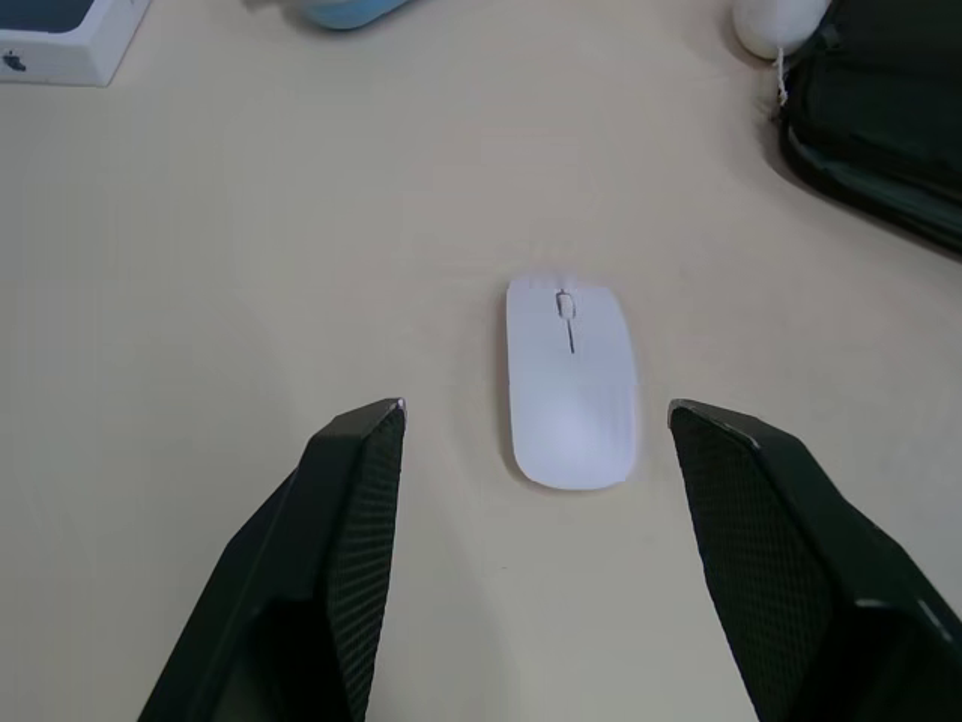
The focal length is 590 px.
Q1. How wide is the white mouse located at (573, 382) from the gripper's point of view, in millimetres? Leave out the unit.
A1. 53

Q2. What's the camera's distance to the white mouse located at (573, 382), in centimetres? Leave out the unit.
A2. 24.7

